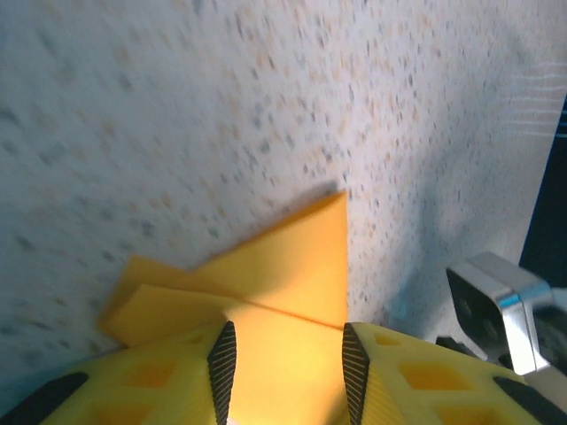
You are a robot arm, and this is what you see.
* **the surface at (415, 102) distance from viewpoint (metres):** 0.149
* **more remote of the surface at (261, 55) and the surface at (359, 79):** surface at (359, 79)
* **the surface at (86, 374) distance to camera (metres):** 0.063
* **the layered paper @ (292, 266) camera range (metres):** 0.109
* **est. distance the surface at (144, 289) to the layered paper @ (292, 266) (metres):** 0.048
* **closer one (the surface at (508, 299), the surface at (144, 289)):** surface at (144, 289)
* **the surface at (486, 38) distance from lens (metres):** 0.195
